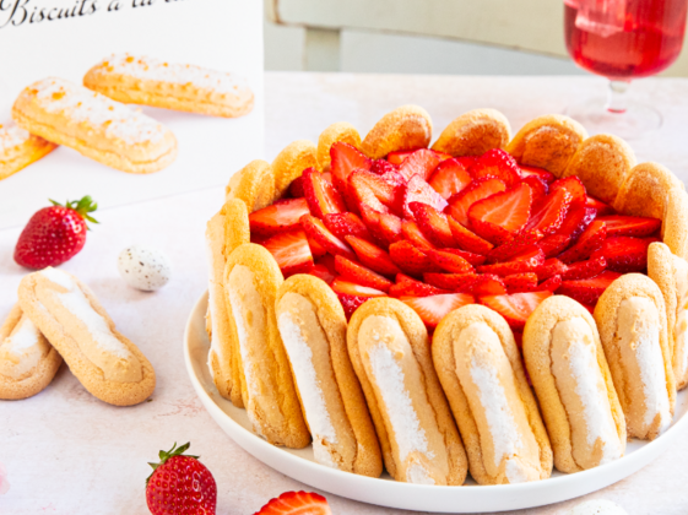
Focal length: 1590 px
Q1. For a two-finger grasp, how wide is the whole strawberry located at x=54, y=234? Answer in a sentence.
A1. For the whole strawberry located at x=54, y=234, the width is 2.8 centimeters.

Q2. Estimate depth: the strawberry charlotte cake located at x=453, y=297. Answer in a sentence.
A2. Looking through the camera, the strawberry charlotte cake located at x=453, y=297 is about 64.5 centimeters away.

Q3. In this image, which is closer: the stemmed wine glass or the whole strawberry located at x=54, y=234? Answer in a sentence.
A3. Out of the stemmed wine glass and the whole strawberry located at x=54, y=234, closest to the camera is the whole strawberry.

Q4. Whats the length of the whole strawberry located at x=54, y=234
Answer in a sentence.
A4. From one end to the other, the whole strawberry located at x=54, y=234 is roughly 4.8 centimeters.

